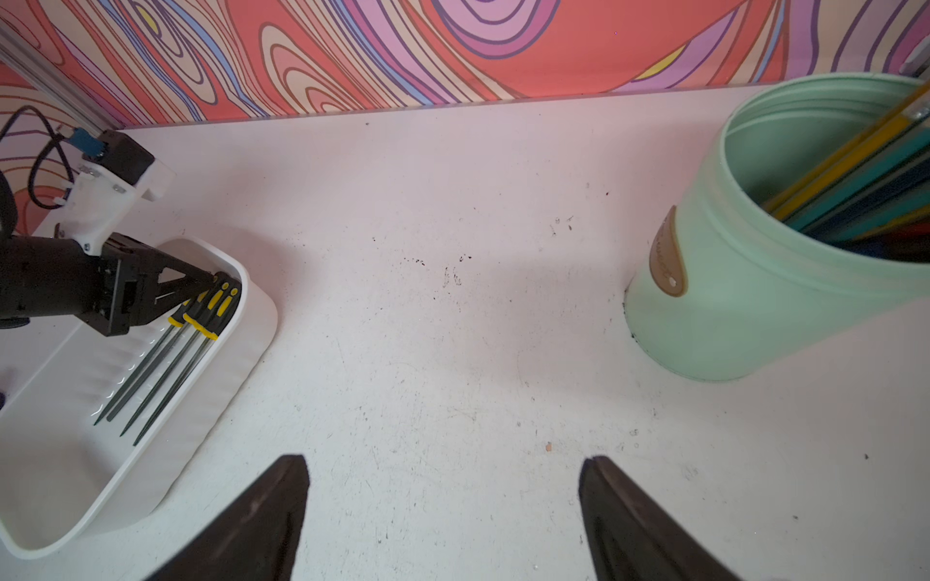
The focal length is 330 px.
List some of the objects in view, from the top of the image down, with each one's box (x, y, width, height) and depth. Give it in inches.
mint green bucket: [625, 74, 305, 307]; 6.6 in
black yellow screwdriver: [133, 281, 108, 165]; 13.3 in

